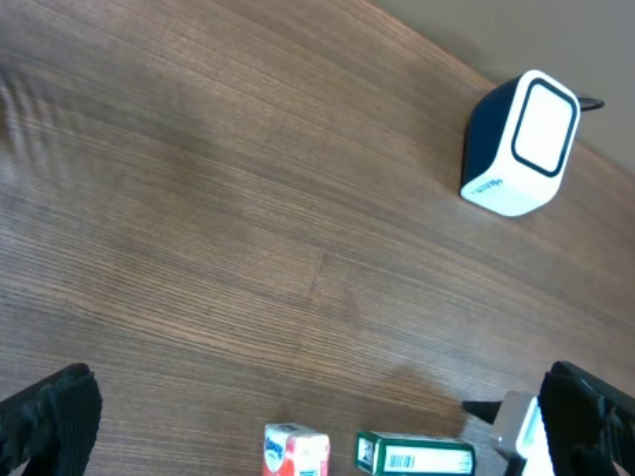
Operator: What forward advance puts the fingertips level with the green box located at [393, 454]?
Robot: Approximately 0.147 m.
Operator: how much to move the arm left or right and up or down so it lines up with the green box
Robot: 0.052 m to the right, then 0.216 m down.
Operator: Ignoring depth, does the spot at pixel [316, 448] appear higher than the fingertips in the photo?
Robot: No.
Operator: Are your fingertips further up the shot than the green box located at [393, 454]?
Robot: Yes.
